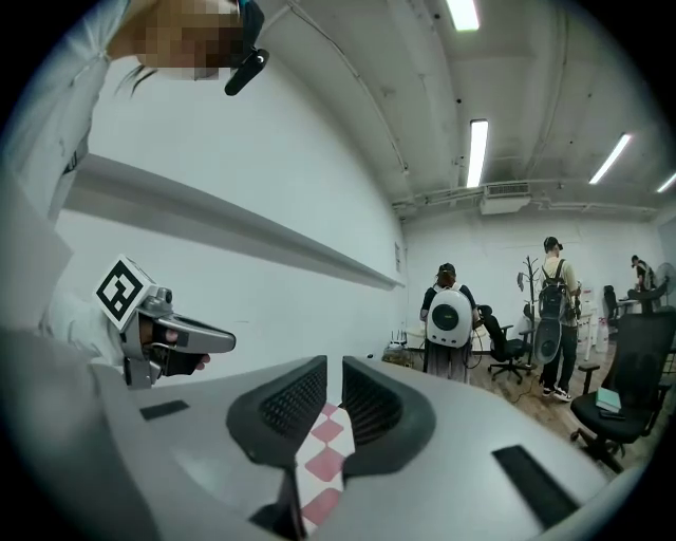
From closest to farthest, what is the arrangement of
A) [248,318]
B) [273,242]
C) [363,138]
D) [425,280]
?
[248,318], [273,242], [363,138], [425,280]

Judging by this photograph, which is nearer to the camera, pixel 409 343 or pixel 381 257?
pixel 381 257

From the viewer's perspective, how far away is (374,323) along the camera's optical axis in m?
2.08

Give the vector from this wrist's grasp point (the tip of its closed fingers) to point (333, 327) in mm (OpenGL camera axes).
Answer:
(-23, -363, -1218)

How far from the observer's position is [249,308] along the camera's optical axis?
0.75m

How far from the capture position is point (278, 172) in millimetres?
745

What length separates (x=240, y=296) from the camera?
71.1 cm

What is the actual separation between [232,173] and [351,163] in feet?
4.65

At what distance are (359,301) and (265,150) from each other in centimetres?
157.1

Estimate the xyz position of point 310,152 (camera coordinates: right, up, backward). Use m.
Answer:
(-0.193, 0.905, -0.969)

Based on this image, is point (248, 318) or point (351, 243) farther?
point (351, 243)

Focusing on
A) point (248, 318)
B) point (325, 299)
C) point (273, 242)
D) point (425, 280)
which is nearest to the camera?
point (248, 318)

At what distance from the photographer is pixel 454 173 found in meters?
2.00

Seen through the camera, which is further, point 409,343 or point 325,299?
point 409,343

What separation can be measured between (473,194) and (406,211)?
4.623 ft

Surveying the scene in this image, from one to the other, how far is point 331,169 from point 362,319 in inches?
61.37

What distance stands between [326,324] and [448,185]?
3.24m

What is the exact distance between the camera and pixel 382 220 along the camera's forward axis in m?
2.26

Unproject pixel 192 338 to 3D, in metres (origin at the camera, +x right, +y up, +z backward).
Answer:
(-0.167, -0.070, -0.141)

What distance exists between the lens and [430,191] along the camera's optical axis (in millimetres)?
2385

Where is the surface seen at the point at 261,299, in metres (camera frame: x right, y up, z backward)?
(-0.405, -0.115, -0.809)

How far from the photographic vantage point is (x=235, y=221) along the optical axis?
0.70 meters

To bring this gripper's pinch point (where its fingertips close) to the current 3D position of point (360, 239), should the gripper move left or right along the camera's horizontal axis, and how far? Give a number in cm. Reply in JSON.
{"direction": "right", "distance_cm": 24.3}

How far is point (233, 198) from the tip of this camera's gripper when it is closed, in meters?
0.72

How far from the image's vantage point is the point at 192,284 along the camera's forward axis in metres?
0.53

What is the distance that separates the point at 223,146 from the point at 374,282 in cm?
206.0

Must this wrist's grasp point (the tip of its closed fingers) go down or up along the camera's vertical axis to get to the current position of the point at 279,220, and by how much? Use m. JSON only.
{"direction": "up", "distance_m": 0.343}
